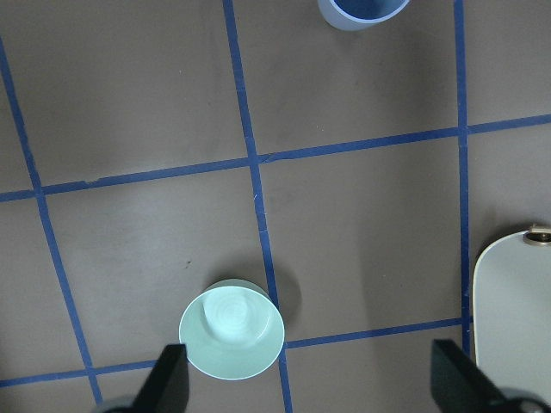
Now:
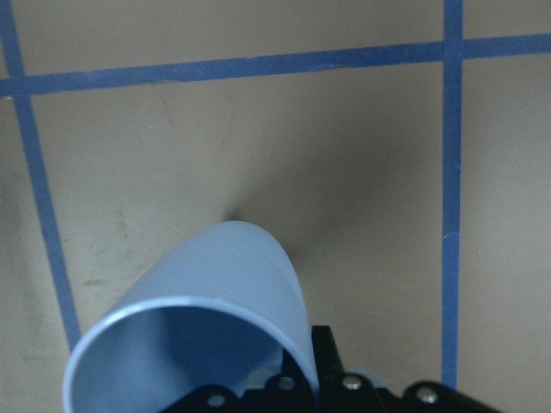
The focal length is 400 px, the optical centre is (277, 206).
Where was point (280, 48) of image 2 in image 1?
out of view
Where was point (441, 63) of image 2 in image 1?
out of view
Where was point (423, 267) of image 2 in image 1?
[444, 19]
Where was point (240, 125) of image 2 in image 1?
out of view
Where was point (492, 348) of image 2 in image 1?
[486, 70]
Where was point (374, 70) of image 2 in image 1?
out of view
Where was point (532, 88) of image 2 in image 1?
out of view
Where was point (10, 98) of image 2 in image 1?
out of view
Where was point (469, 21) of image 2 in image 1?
out of view
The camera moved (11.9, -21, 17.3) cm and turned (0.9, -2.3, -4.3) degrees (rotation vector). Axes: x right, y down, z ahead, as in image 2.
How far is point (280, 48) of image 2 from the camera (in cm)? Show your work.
Match in image 1: out of view, so can't triangulate
Depth by eye: about 21.2 cm
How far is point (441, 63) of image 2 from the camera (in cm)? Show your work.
Match in image 1: out of view, so can't triangulate
Depth by eye: about 21.1 cm
